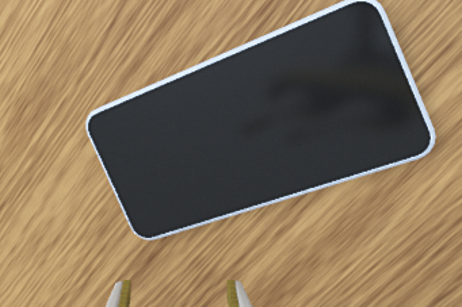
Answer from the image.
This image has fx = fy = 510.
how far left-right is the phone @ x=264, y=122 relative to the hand 3.9 cm to the right
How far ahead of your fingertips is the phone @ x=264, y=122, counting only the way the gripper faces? ~8.0 cm
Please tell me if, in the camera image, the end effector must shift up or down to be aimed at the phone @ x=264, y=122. up
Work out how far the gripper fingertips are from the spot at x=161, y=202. ~9.7 cm
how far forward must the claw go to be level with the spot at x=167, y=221 ~9.5 cm
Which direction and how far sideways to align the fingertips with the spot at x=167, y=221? 0.6 cm to the left
